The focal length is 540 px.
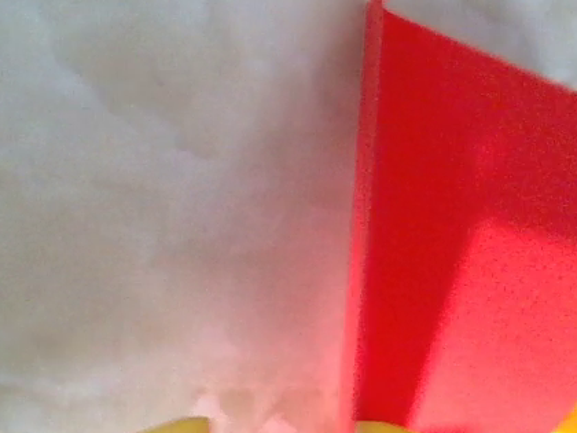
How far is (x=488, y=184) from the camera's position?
0.344ft

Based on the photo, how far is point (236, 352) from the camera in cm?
12.3

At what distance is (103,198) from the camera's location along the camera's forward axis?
0.10m

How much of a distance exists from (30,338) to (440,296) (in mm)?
78

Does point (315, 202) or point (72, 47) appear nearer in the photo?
point (72, 47)

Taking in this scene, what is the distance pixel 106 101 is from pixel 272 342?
66 millimetres

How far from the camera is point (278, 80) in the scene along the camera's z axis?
4.66 inches

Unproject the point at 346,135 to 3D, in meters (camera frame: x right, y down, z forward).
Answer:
(0.014, -0.019, 0.131)

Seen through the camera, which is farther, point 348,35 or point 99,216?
point 348,35

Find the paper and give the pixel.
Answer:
(510, 259)

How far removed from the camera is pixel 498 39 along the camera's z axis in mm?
157

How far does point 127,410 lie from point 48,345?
0.074ft

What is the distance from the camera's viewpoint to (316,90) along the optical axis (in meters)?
0.12

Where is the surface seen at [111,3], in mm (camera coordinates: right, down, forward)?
(-31, -37, 97)

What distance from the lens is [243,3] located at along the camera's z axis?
0.364 feet

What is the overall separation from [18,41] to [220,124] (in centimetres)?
3.9

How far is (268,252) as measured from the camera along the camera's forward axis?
12.4 centimetres
